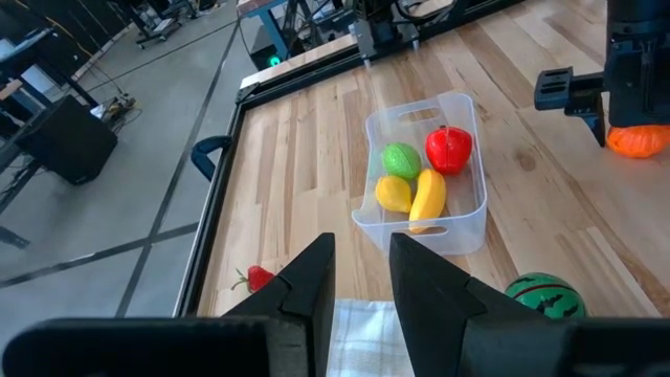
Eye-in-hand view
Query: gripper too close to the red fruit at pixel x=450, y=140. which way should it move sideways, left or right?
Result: left
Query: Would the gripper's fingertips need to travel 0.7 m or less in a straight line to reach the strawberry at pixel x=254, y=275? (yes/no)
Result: yes
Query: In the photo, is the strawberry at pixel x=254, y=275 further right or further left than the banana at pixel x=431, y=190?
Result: left
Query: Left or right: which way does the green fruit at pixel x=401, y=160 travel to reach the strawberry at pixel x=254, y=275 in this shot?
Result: left
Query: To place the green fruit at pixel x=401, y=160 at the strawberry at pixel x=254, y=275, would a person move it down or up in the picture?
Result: down
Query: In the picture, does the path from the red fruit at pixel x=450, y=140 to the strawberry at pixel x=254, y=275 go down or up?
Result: down
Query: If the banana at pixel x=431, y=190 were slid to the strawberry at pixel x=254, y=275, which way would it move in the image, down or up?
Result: down
